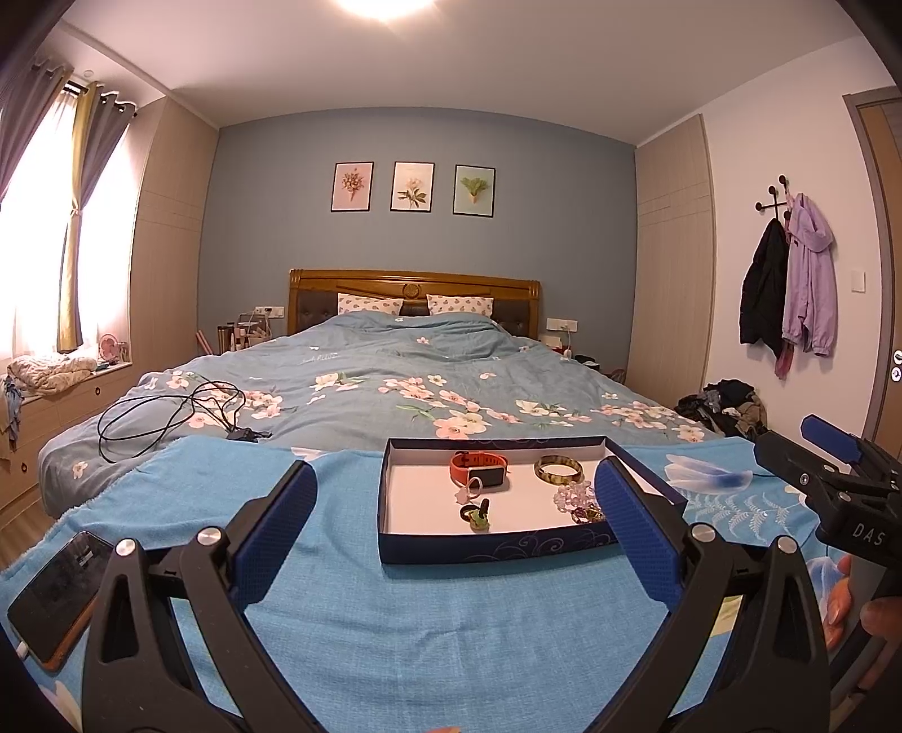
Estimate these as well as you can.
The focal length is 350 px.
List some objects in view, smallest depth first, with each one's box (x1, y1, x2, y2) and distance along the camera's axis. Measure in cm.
- shallow dark blue box: [377, 436, 687, 564], 30.0 cm
- red smartwatch: [449, 451, 508, 488], 36.4 cm
- black cable: [97, 375, 247, 464], 70.8 cm
- floral blue duvet: [39, 312, 716, 516], 91.6 cm
- white patterned pillow: [338, 293, 404, 316], 222.0 cm
- framed botanical picture: [331, 162, 374, 211], 224.0 cm
- white patterned pillow: [427, 294, 493, 317], 226.6 cm
- framed botanical picture: [390, 162, 434, 213], 228.7 cm
- framed botanical picture: [453, 165, 496, 217], 232.3 cm

